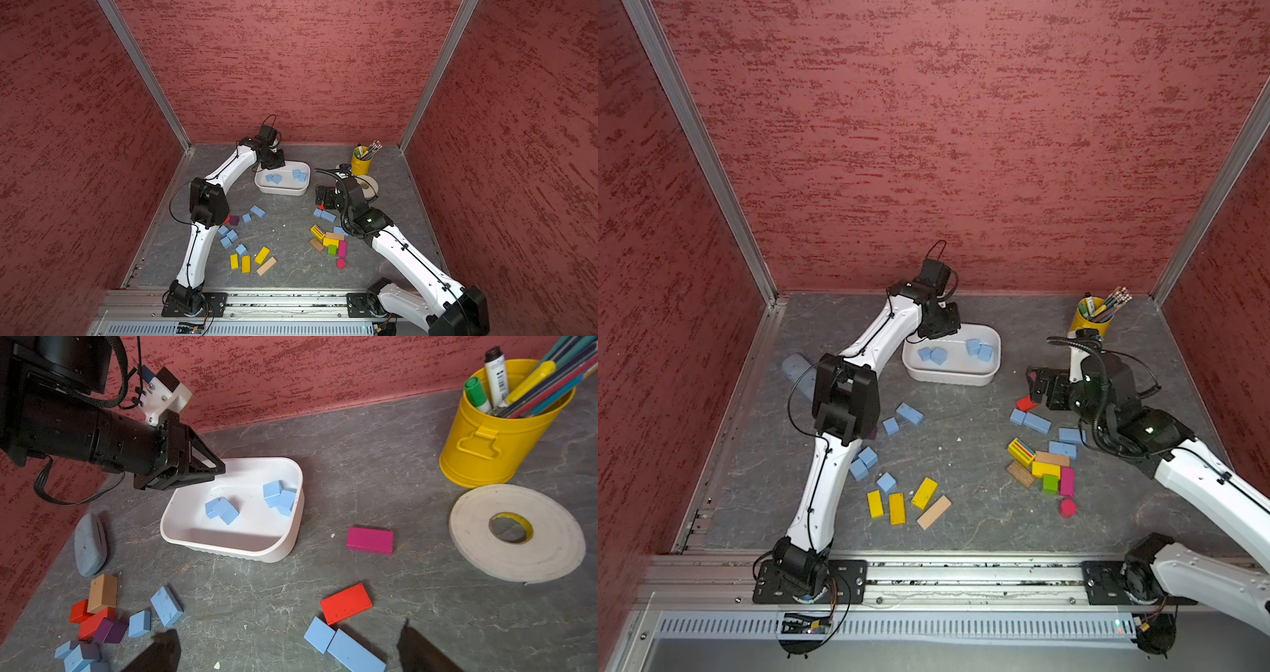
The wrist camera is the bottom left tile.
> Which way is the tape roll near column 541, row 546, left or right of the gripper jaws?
Right
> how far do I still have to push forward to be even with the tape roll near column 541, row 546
Roughly 0.156 m
